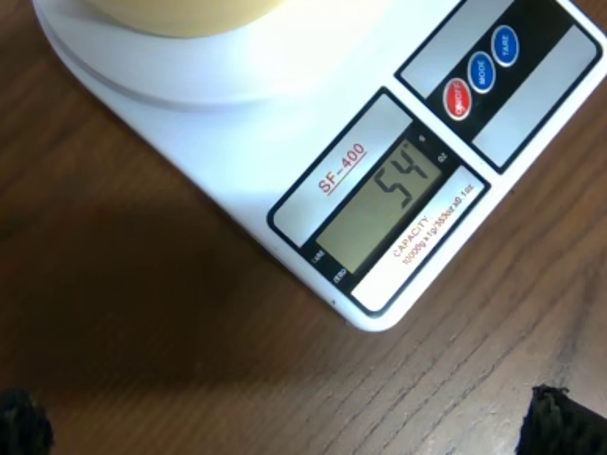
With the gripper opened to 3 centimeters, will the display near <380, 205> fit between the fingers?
yes

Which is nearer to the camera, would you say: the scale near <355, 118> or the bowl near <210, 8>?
the bowl

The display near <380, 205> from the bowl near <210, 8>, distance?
8.7 centimeters

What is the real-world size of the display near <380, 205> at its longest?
5.0 centimeters

